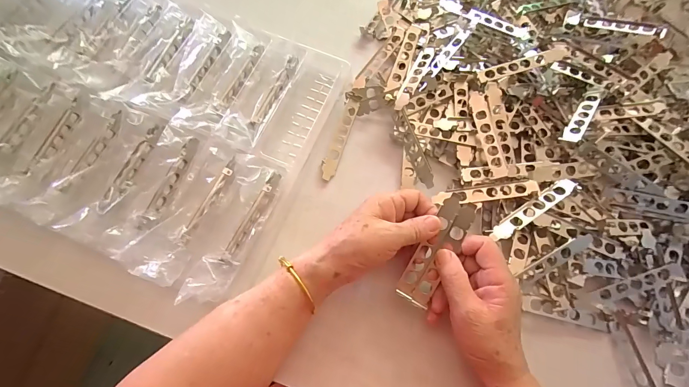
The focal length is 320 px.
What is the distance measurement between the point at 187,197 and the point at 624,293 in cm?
51.1

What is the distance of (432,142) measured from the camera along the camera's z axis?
0.414 m

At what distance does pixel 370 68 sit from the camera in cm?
44.7

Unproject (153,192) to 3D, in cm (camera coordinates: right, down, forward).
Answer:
(-21.7, -0.2, 36.0)

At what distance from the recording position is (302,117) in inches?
16.67

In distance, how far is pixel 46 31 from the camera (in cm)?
41.9

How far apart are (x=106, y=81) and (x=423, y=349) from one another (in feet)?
1.612

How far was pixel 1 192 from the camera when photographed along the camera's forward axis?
0.355 metres

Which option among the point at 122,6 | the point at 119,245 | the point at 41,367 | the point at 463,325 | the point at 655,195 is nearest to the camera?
the point at 463,325

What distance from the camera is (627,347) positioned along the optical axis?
0.348 m

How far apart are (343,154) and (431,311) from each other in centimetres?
21.4

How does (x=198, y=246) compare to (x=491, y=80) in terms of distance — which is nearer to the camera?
(x=198, y=246)

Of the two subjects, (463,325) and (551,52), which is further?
(551,52)

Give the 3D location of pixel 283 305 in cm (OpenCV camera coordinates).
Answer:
(-5.6, 10.4, 29.4)

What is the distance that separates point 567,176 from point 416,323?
25.0 cm

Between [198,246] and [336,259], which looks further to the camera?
[198,246]

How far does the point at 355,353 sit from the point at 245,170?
0.774ft

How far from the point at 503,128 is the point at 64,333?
114.2 centimetres

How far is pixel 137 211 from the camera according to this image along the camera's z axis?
34.6 cm

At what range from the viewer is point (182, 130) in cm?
37.4

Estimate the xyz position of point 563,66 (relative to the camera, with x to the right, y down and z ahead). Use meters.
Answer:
(0.289, -0.169, 0.419)

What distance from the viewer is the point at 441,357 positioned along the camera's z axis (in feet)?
1.106

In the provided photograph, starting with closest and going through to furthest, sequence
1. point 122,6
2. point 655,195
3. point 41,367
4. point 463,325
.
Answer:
point 463,325 → point 655,195 → point 122,6 → point 41,367
